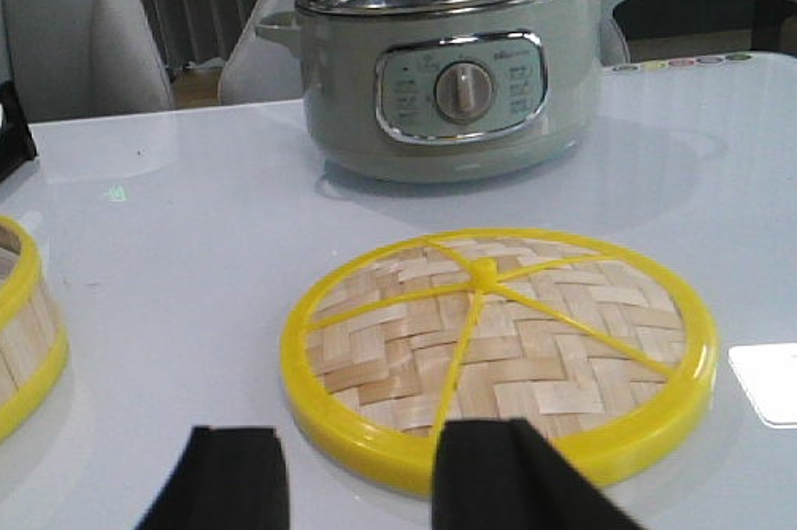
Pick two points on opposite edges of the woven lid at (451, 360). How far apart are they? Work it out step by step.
Actual size ≈ 20.8 cm
Endpoints: (282, 370), (715, 347)
Apparent size = sqrt((715 - 282)^2 + (370 - 347)^2) = 434 px
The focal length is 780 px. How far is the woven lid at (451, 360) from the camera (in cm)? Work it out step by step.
Depth = focal length * actual size / apparent size = 780 * 20.8 / 434 = 37.4 cm
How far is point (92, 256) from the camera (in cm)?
58.7
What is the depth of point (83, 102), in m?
1.011
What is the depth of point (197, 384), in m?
0.427
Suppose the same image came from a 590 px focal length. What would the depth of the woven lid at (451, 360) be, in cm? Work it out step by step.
Depth = focal length * actual size / apparent size = 590 * 20.8 / 434 = 28.3 cm
